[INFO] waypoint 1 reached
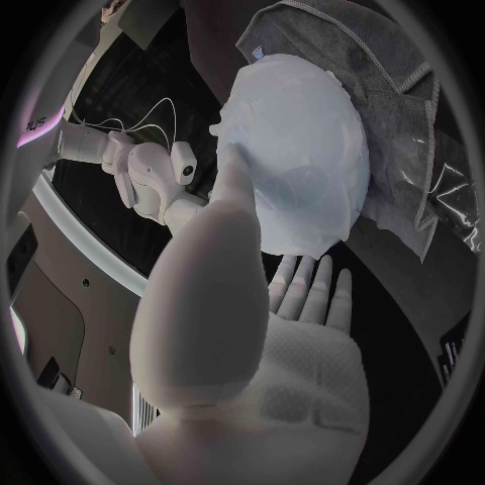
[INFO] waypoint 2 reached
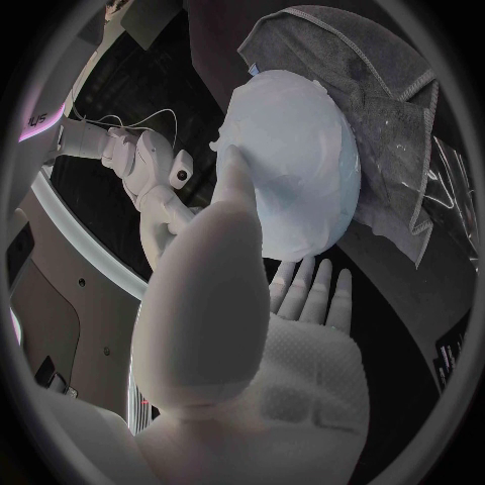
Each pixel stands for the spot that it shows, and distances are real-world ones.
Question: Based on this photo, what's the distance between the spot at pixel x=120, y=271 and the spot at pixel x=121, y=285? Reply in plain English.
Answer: That's roughly 0.15 m.

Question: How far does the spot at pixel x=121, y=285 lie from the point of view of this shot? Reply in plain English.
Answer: The camera is 1.13 m from the spot at pixel x=121, y=285.

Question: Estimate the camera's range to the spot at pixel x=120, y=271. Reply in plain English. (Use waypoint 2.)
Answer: Around 1.19 m.

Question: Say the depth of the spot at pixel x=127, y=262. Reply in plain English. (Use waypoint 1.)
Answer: It's 1.32 m away.

